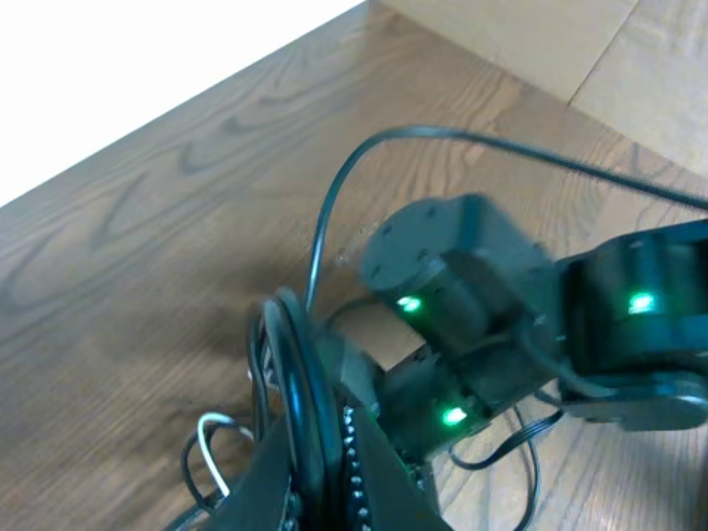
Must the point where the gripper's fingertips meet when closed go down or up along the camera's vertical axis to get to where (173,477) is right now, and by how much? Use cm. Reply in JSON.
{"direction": "down", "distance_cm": 13.5}

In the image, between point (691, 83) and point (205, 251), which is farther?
point (691, 83)

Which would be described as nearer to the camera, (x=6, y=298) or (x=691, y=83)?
(x=6, y=298)

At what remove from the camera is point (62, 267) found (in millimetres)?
449

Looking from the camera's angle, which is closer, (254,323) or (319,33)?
(254,323)

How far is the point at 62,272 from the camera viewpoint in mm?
447

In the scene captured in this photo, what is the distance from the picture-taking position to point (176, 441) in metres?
0.387

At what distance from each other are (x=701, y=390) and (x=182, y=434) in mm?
354

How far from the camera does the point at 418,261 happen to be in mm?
220

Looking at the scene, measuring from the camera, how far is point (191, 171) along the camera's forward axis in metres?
0.557

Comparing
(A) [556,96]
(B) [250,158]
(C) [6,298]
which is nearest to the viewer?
(C) [6,298]

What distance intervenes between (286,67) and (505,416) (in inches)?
22.23

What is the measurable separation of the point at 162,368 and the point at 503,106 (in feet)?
2.124

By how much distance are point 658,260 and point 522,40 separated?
0.708 meters

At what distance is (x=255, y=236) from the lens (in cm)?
52.5

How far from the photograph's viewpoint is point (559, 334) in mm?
232

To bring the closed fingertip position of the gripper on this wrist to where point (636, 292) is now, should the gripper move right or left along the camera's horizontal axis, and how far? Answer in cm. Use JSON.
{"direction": "right", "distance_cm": 13.1}

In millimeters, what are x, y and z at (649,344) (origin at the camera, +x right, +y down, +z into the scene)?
(122, 33, 204)

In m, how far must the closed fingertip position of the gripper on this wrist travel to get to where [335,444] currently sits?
0.021

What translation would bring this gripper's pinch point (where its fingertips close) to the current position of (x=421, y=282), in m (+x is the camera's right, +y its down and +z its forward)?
(0.036, -0.026, 0.121)

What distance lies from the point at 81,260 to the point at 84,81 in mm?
186

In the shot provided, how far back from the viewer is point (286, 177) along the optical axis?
586mm

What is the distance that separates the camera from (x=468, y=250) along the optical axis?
206mm

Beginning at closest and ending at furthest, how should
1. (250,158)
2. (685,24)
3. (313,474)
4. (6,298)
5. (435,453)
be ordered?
(313,474) → (435,453) → (6,298) → (250,158) → (685,24)

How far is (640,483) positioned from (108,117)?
0.669m

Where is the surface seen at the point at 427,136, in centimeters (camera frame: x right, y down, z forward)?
(10.1, -18.1, 68.0)

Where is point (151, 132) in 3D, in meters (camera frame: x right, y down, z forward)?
(-0.252, -0.166, 0.578)
